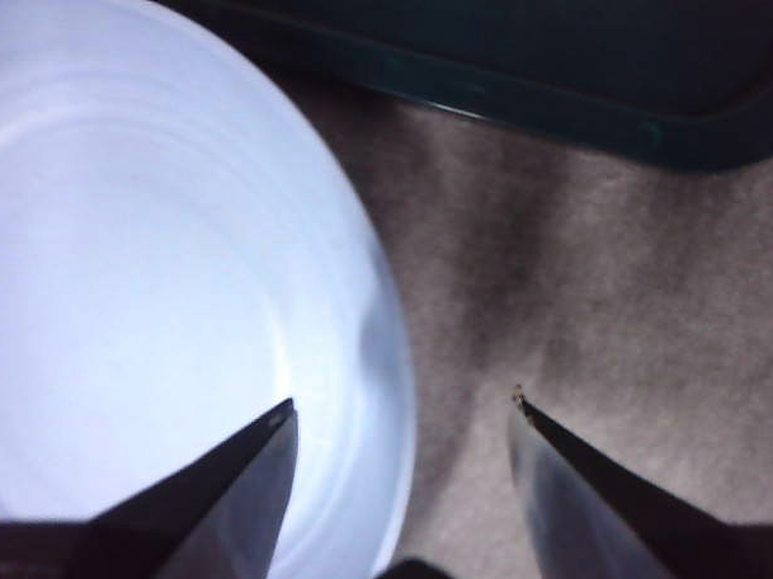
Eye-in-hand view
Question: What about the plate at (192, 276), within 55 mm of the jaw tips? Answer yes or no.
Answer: No.

